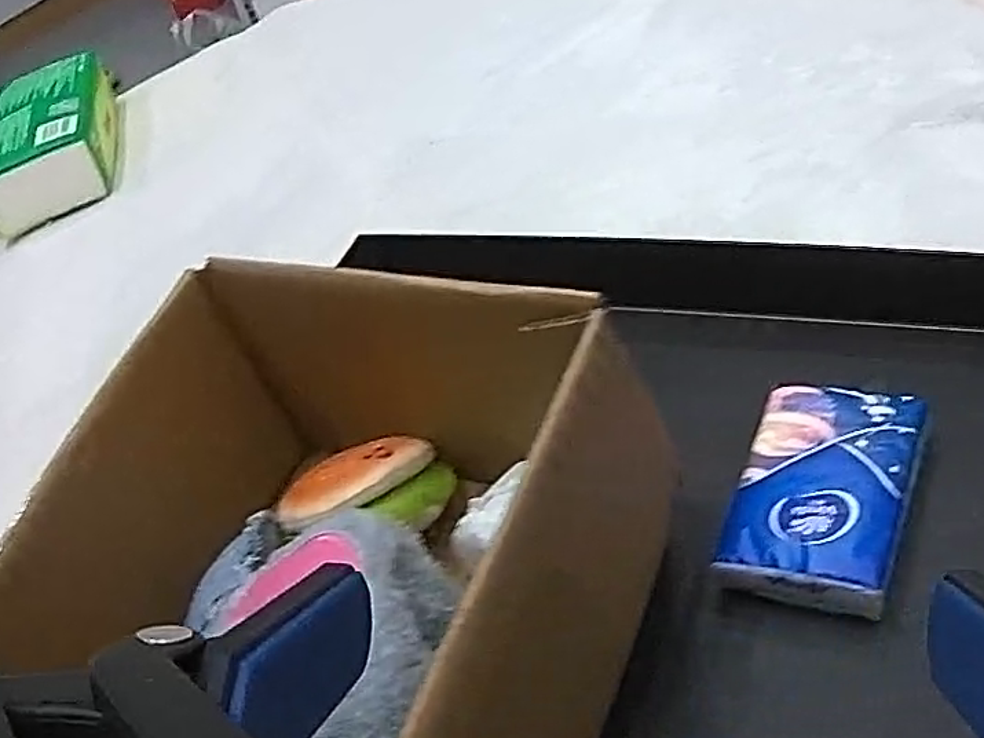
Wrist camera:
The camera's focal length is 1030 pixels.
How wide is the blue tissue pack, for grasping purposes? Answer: about 4.9 cm
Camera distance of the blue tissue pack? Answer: about 27.2 cm
